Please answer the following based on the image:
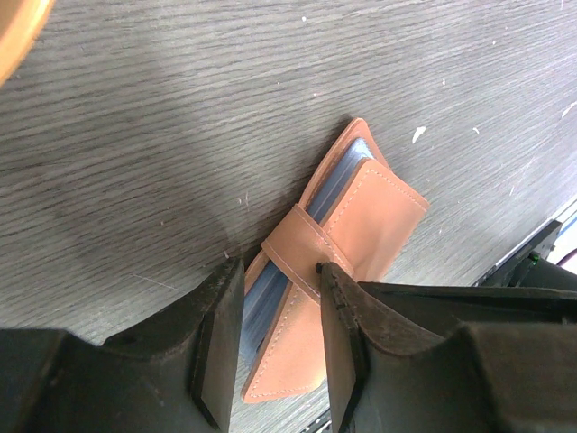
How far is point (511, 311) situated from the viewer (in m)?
0.14

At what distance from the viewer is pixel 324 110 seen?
148 mm

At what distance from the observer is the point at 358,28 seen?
5.56 inches

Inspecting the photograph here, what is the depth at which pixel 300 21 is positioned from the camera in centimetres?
12.4

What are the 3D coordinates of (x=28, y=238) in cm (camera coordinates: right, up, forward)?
(-6.7, -0.6, 9.9)

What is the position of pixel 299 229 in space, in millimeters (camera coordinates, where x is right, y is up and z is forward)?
(4, -5, 148)

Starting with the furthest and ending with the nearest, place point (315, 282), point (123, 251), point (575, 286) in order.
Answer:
point (575, 286)
point (315, 282)
point (123, 251)

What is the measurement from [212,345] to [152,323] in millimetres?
14

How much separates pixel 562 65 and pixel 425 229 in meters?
0.17

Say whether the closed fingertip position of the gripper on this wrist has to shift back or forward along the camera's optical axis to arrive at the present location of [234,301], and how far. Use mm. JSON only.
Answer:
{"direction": "back", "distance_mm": 33}

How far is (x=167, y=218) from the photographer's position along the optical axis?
0.12 metres

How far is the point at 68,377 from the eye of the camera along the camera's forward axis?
0.04 m

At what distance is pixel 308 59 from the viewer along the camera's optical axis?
133 mm

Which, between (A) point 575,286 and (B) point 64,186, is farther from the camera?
(A) point 575,286

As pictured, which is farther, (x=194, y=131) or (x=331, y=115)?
(x=331, y=115)

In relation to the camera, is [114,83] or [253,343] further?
[253,343]

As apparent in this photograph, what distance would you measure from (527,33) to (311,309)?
0.687 ft

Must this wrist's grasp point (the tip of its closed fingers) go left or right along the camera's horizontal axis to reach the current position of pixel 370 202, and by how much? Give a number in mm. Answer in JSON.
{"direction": "right", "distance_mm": 37}

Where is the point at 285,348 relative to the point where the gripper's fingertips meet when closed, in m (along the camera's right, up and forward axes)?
(0.002, -0.033, 0.003)

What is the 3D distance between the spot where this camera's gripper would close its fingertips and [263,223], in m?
0.02

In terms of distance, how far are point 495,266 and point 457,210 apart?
0.17 meters

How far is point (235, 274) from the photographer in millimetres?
122

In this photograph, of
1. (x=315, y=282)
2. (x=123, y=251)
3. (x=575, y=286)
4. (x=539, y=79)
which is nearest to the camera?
(x=123, y=251)

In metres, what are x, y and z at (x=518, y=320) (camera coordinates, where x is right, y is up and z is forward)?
(0.082, -0.037, 0.138)

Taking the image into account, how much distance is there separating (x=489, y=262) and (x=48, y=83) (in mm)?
394

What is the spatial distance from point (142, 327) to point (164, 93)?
6.2 centimetres

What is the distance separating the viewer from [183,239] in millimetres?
131
